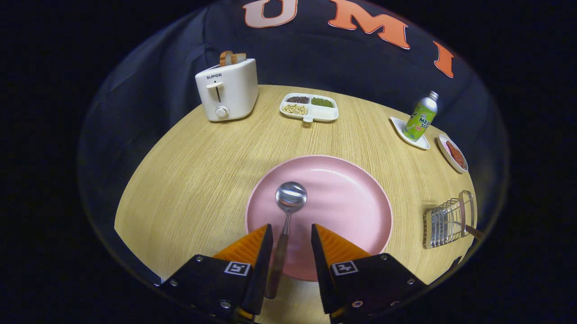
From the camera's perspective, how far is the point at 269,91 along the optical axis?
0.488 metres

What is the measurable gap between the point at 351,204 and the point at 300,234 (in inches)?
3.61

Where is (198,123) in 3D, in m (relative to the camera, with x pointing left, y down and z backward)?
(0.280, -0.153, -0.354)

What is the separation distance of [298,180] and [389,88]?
649 millimetres

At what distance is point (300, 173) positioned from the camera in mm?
239

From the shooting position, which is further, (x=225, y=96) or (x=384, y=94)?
(x=384, y=94)

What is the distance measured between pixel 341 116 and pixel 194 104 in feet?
2.666

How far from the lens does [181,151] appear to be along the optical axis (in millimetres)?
280

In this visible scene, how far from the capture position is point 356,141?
31.4 centimetres

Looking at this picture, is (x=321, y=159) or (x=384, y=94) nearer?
(x=321, y=159)

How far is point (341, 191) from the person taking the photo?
222 millimetres

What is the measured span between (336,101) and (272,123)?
0.895 feet

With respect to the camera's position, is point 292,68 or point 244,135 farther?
point 292,68

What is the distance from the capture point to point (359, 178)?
227mm

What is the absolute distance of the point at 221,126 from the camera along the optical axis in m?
0.339

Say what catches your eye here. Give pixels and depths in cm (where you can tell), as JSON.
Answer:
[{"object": "wooden tabletop", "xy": [189, 179], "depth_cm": 23.2}, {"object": "small white tray", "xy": [423, 144]}, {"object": "pink plate", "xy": [347, 202], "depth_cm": 20.8}, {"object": "wire cutlery holder", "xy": [446, 220]}, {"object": "green bottle", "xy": [420, 116]}, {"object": "white toaster", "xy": [227, 90], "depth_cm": 26.1}]

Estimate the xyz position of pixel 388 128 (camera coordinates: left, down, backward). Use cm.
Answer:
(-29.0, -13.6, -36.8)

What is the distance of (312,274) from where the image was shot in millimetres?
134
